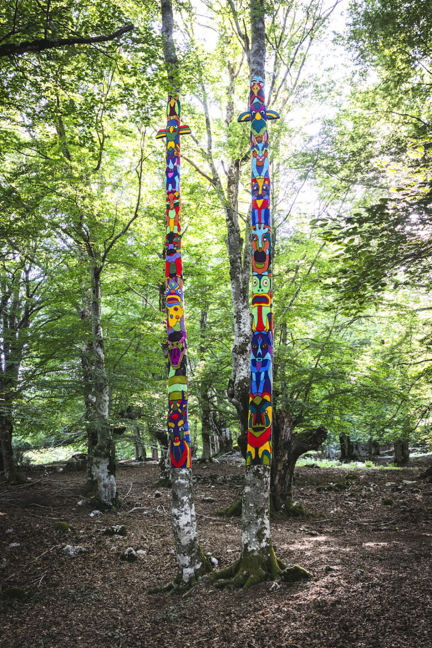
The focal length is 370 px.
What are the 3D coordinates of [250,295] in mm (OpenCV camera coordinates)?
(891, -744, 9555)

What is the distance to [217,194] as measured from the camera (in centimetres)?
880

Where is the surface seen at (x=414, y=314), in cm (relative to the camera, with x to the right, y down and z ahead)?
(481, -24, 886)

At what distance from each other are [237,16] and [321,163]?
133 inches

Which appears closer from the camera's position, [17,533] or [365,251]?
[365,251]

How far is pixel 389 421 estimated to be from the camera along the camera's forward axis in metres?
7.83

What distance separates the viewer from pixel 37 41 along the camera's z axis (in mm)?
2971

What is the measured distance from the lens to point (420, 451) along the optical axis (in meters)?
21.2

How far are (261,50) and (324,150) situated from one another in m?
4.24

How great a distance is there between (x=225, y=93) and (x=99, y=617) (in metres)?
10.8

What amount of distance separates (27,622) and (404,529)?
533 cm

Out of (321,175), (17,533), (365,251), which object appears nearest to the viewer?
(365,251)

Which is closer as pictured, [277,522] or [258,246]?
[258,246]

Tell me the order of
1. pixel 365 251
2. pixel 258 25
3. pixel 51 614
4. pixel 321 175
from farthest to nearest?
pixel 321 175, pixel 258 25, pixel 51 614, pixel 365 251

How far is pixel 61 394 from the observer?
24.4ft

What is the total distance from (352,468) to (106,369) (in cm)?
1099

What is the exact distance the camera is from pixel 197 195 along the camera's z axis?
32.1 feet

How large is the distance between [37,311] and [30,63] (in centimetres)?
833

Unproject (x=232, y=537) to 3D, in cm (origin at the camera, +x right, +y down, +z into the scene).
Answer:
(27, 356, 609)

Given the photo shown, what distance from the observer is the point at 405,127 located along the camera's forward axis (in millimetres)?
7281

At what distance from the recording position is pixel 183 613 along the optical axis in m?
3.70

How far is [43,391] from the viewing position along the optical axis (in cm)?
748

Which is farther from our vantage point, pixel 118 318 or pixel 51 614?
pixel 118 318
